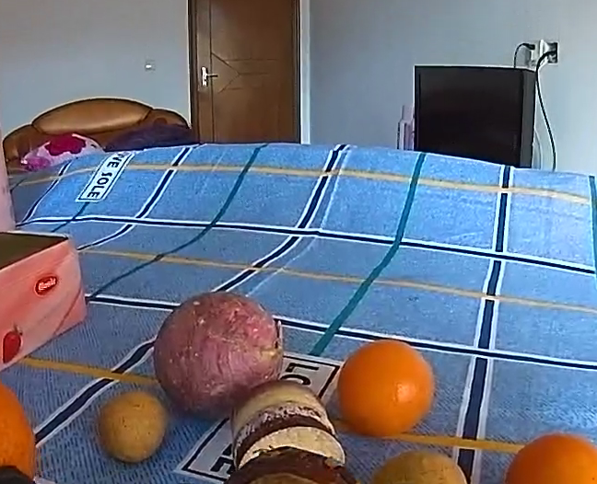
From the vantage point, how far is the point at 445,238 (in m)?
0.426

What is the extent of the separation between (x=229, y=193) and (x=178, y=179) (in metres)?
0.063

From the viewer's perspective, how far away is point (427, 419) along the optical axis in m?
0.210

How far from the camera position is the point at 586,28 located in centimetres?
145.4

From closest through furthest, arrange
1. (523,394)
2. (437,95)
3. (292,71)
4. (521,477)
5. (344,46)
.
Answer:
(521,477)
(523,394)
(437,95)
(344,46)
(292,71)

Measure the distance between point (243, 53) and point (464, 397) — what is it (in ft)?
14.836

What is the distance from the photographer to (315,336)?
0.282 meters

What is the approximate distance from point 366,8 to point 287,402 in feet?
11.131

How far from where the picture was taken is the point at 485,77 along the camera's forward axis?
5.672 ft

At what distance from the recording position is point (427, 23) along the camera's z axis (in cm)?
245.8

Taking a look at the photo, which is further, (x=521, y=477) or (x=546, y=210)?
(x=546, y=210)

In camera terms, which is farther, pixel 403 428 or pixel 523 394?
pixel 523 394

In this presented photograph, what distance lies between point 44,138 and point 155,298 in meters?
3.717

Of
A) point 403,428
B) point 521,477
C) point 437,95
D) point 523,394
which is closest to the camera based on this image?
point 521,477

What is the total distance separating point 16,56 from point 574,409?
458.6 centimetres

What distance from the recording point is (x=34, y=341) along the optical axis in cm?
27.1

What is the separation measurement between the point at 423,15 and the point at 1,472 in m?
2.730

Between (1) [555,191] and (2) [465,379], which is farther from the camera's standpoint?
(1) [555,191]

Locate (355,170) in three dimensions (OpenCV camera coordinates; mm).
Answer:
(50, -64, 499)

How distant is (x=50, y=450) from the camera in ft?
0.610

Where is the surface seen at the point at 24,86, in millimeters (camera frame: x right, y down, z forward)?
(-2084, -1293, 3938)

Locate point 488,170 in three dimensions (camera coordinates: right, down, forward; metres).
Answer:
(0.164, -0.066, 0.473)

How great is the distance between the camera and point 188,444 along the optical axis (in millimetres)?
194
